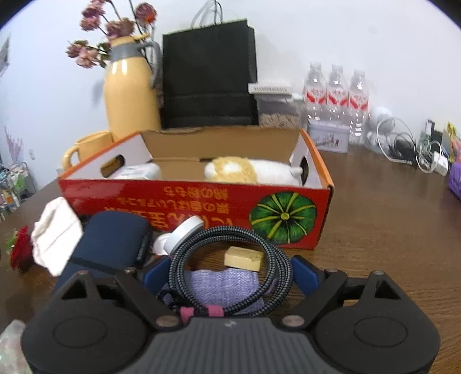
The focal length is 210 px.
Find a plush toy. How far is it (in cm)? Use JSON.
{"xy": [248, 171], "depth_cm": 23.6}
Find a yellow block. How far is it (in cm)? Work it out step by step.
Location: (243, 257)
Endpoints: (224, 255), (262, 262)
Span in the image = √((262 - 224)² + (262 - 255)²) = 39 px
Real span ≈ 3.4 cm
Depth = focal length · real span / span in the image = 210 · 3.4 / 39 = 18.3 cm
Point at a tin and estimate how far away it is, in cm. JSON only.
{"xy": [328, 138], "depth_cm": 45.8}
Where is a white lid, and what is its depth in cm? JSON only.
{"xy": [186, 232], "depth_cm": 14.9}
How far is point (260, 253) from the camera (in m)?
0.188
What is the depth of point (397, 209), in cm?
25.4
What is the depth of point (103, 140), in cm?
42.1
